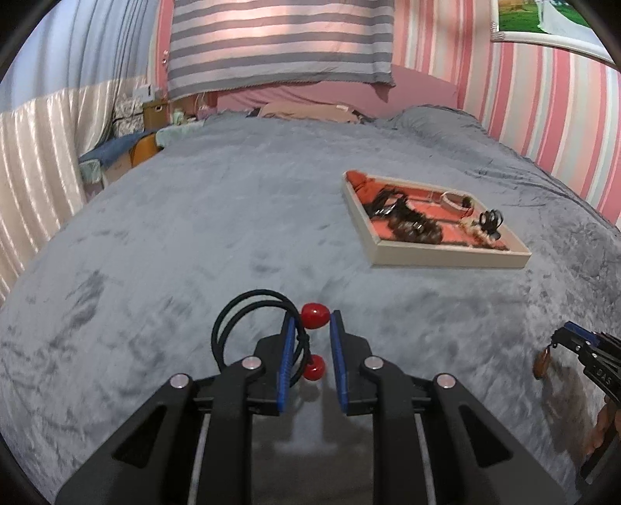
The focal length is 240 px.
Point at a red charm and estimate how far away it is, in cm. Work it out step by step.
Position in the image: (315, 314)
Opposite edges: (312, 302), (318, 328)
Size in pixels = √((318 − 312)² + (328 − 302)²) = 27 px
Actual size ≈ 1.5 cm
Depth = focal length × actual size / size in pixels = 240 × 1.5 / 27 = 13.3 cm
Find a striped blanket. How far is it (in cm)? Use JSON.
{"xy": [344, 53], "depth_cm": 128.3}
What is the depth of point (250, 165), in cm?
55.0
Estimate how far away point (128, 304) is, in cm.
19.7
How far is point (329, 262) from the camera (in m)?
0.282
